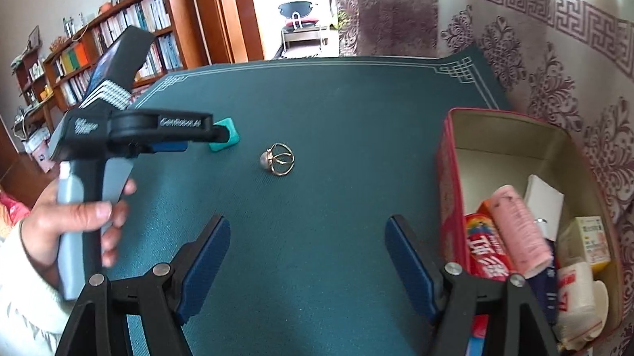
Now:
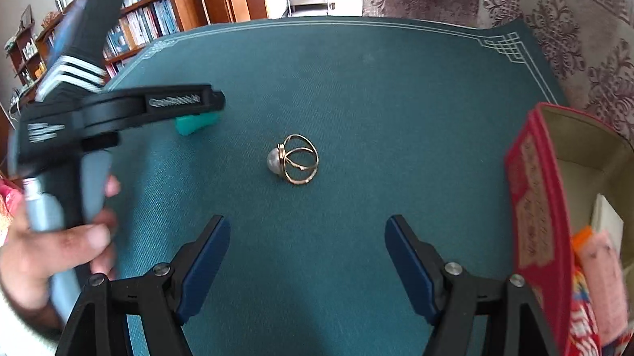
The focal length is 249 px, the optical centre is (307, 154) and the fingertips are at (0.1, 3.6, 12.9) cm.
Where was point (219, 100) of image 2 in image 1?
[219, 130]
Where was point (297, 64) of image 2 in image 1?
[282, 96]
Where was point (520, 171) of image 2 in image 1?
[441, 163]
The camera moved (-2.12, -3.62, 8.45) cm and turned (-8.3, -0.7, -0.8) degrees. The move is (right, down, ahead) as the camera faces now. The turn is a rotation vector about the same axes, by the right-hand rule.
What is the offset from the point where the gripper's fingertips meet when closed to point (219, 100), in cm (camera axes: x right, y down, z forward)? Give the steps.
Match in image 1: (219, 130)
Lens distortion: too large to triangulate
Estimated depth ~ 20.4 cm
Right of the camera ~ -7.7 cm
Down from the camera ~ -4.7 cm
From the fingertips = (right, down, depth) - fingertips = (-7.7, -4.7, 20.4) - (0.1, 3.6, 12.9) = (-7.8, -8.3, 7.5) cm
If I closed now, would that point be between the fingertips? no
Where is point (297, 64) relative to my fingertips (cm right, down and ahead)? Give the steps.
Match in image 1: (282, 96)
Lens distortion: small
Without the rotation = (282, 96) rotated by (8.3, 0.7, 0.8) degrees = (285, 56)
Disparity in x = 285 - 297 = -12 px
Pixels from centre = 285 - 307 = -22 px
Depth = (focal length * move right - pixels from centre * move ahead) / disparity = (249 * (-2.12) - (-22) * 8.45) / (-12) = (-527.88 - (-185.9)) / (-12) = -341.98 / (-12) = 28.5 cm
Right of the camera ~ -1.2 cm
Down from the camera ~ -10.7 cm
From the fingertips = (right, down, depth) - fingertips = (-1.2, -10.7, 28.5) - (0.1, 3.6, 12.9) = (-1.3, -14.3, 15.6) cm
If I closed now, would that point be between the fingertips? no
